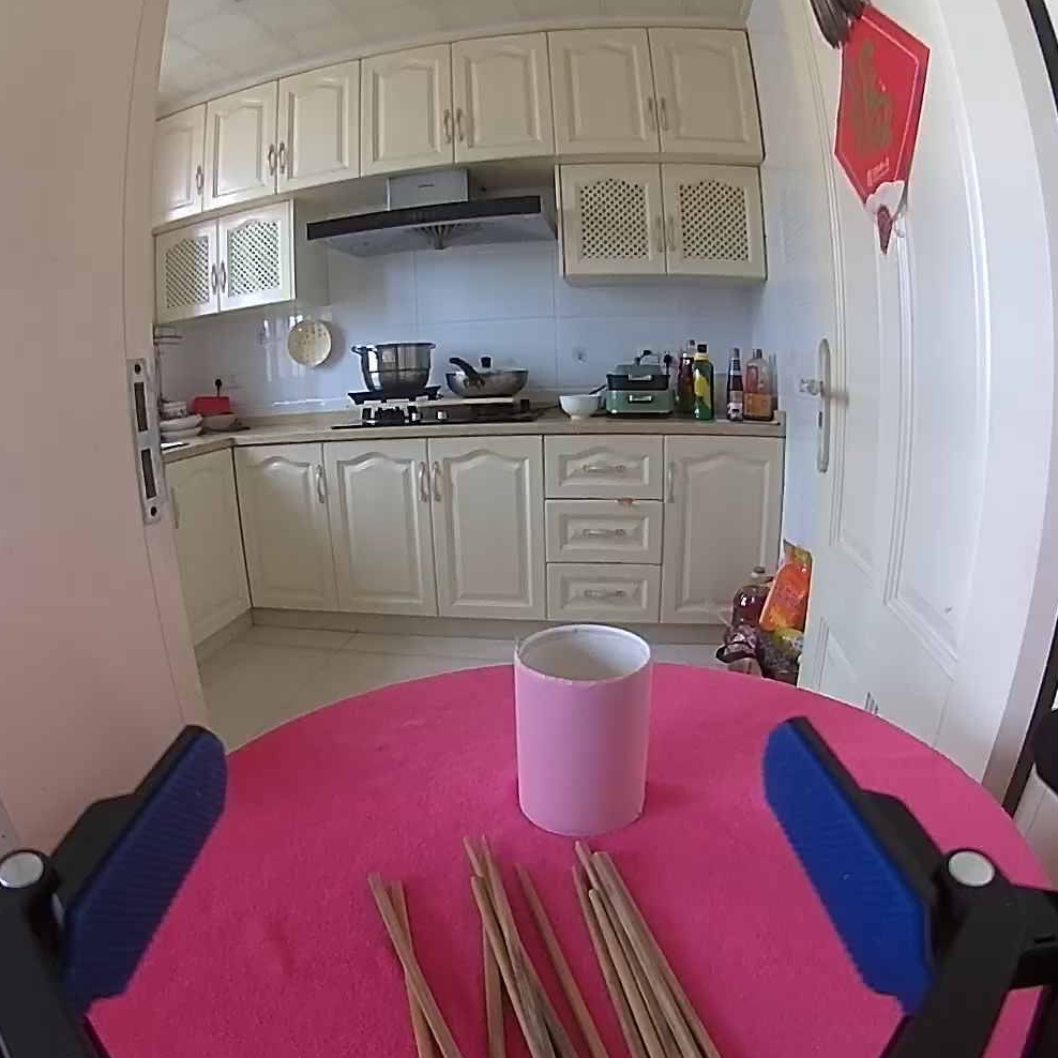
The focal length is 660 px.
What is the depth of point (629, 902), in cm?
29.9
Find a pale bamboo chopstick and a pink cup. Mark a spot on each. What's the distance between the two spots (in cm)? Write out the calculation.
Pale bamboo chopstick: at (388, 911), depth ≈ 29.8 cm
Pink cup: at (595, 771), depth ≈ 35.3 cm
Difference in the image plane ≈ 12.7 cm
Depth difference = 35.3 - 29.8 = 5.5 cm
Distance = √(difference in the image plane² + depth difference²) = √(12.7² + 5.5²) = 13.8 cm
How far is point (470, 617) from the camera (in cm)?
240.3
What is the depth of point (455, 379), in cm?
238.2
